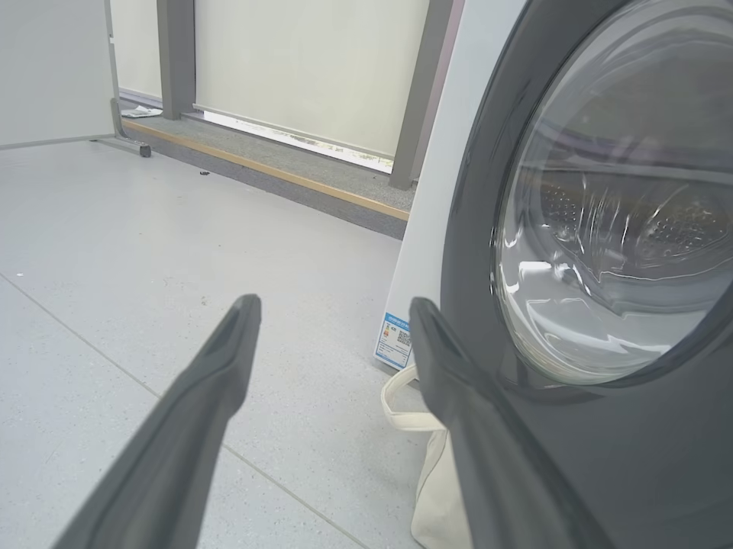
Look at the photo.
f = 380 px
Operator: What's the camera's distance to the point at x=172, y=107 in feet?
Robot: roughly 5.9 ft
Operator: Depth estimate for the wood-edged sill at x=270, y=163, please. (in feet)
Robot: roughly 4.9 ft
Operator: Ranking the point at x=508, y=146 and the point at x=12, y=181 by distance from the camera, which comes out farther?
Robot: the point at x=12, y=181
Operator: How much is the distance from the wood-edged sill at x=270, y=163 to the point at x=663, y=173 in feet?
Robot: roughly 4.3 ft
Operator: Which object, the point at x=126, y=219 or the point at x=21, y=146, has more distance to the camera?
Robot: the point at x=21, y=146
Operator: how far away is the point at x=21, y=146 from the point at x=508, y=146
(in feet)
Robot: roughly 5.7 ft
